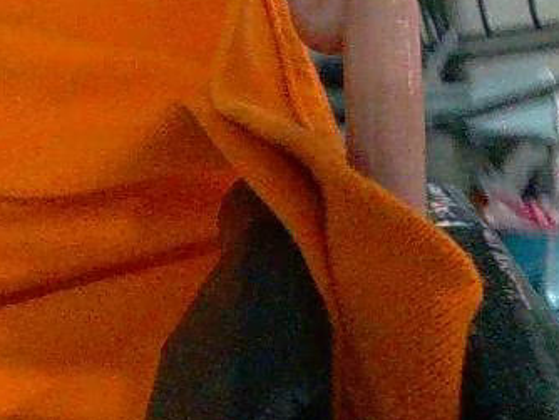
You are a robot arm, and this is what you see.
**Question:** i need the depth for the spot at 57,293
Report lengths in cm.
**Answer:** 11.5 centimetres

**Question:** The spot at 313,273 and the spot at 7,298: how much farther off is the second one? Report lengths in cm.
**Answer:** 5.5 centimetres

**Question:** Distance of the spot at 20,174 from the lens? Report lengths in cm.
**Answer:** 11.1 centimetres

